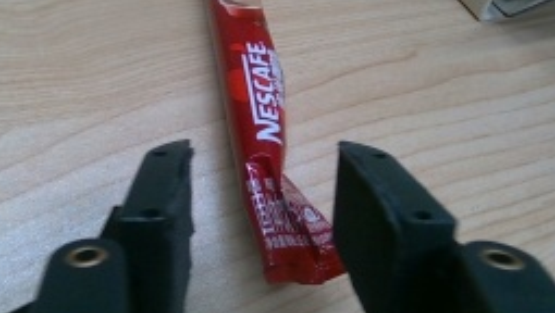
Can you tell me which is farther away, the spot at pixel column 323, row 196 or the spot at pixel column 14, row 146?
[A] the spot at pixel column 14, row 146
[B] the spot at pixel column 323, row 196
[B]
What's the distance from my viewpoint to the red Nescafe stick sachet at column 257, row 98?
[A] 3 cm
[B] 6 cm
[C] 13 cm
[C]
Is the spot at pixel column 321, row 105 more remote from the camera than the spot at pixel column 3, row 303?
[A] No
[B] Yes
[B]
